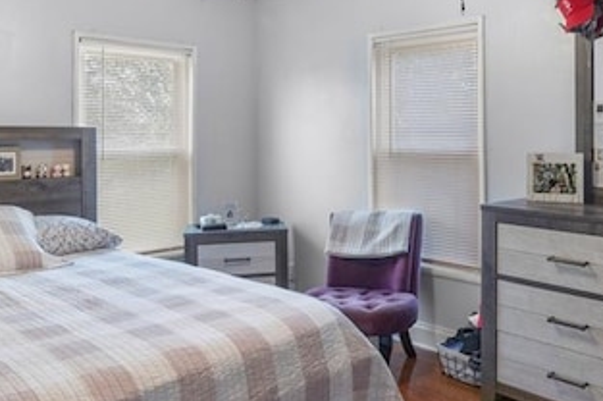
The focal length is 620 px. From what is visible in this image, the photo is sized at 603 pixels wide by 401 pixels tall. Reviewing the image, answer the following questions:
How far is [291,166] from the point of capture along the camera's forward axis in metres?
4.60

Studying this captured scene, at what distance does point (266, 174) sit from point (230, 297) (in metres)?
2.55

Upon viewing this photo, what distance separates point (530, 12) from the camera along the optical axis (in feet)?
10.4

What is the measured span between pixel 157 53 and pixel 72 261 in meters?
1.72

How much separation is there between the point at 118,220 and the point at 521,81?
8.79 ft

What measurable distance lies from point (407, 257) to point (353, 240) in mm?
375

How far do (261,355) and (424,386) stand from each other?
65.9 inches

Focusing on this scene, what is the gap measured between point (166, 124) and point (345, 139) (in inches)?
49.3

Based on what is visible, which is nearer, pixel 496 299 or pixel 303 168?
pixel 496 299

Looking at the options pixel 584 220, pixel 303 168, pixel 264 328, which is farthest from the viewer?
pixel 303 168

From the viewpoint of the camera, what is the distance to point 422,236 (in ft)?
12.4

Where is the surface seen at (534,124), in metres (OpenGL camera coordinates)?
(1.25, 0.40, -3.20)

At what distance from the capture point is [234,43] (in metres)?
4.66

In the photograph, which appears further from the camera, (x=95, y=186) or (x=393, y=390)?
(x=95, y=186)

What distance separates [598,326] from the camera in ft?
8.18

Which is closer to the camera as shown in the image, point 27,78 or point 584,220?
point 584,220

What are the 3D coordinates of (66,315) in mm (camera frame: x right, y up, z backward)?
(-789, -390, -2181)

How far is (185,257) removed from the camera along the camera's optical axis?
3985 mm

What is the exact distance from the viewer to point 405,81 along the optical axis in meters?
3.90

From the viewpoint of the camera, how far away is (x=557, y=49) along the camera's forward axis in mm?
3079

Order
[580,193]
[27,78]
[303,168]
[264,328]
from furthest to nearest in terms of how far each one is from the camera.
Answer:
[303,168] > [27,78] > [580,193] > [264,328]

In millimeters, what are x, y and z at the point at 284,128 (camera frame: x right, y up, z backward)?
(-115, 535, -4626)

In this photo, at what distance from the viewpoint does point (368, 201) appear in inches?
161
